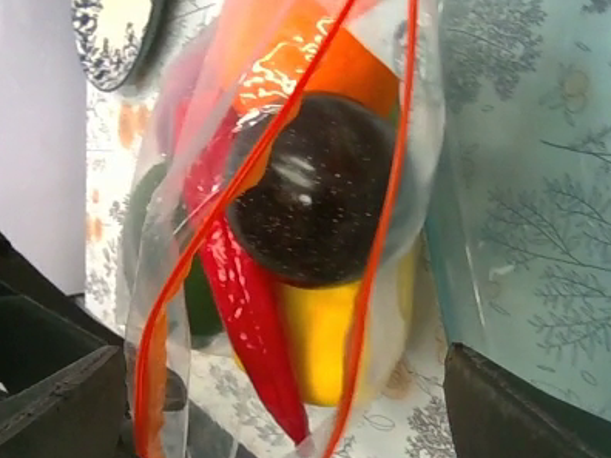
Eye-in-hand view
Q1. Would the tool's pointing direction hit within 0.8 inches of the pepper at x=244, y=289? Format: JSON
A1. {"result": false}

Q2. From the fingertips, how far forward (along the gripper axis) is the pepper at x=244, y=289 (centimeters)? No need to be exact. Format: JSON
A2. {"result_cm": 6}

